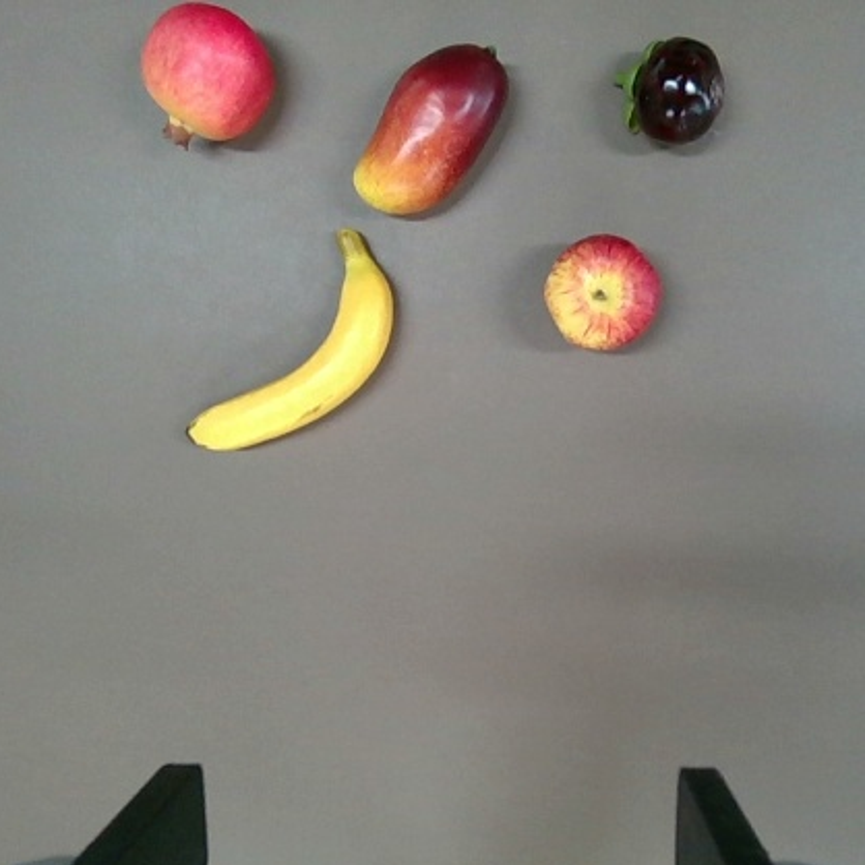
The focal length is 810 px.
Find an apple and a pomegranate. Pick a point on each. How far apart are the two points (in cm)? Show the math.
Apple: at (601, 288), depth ≈ 51.2 cm
Pomegranate: at (205, 63), depth ≈ 49.4 cm
Gap across the image ≈ 28.2 cm
Depth gap = 51.2 - 49.4 = 1.8 cm
Total distance = √(gap across the image² + depth gap²) = √(28.2² + 1.8²) = 28.3 cm
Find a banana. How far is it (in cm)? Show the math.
Pixel: (292, 402)
Edges: (242, 448), (380, 270)
Size in pixels = √((380 - 242)² + (448 - 270)²) = 225 px
Actual size ≈ 16.1 cm
Depth = focal length × actual size / size in pixels = 810 × 16.1 / 225 = 58.0 cm
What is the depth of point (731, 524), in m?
0.603
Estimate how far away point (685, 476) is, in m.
0.597
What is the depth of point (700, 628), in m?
0.622
